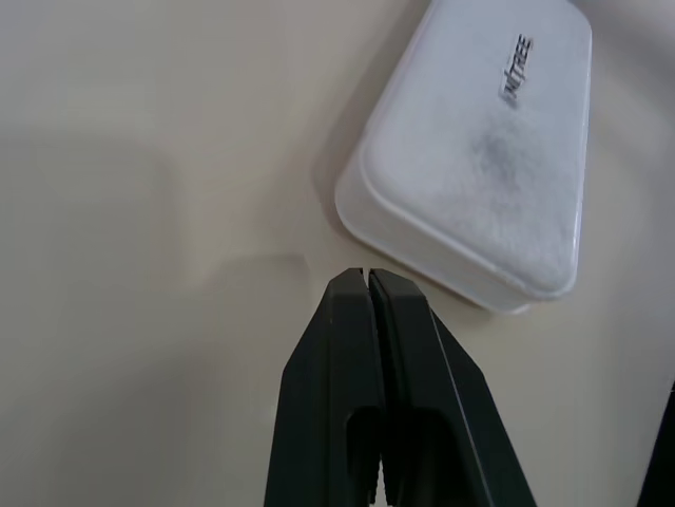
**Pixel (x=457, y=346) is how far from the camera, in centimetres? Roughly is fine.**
approx. 7 centimetres

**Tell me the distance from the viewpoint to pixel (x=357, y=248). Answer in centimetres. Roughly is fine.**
approx. 14 centimetres

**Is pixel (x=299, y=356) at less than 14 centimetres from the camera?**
yes

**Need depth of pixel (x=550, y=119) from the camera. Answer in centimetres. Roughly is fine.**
approx. 14 centimetres

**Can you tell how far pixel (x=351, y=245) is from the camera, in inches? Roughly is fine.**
approx. 5 inches

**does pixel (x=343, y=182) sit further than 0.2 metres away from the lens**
no

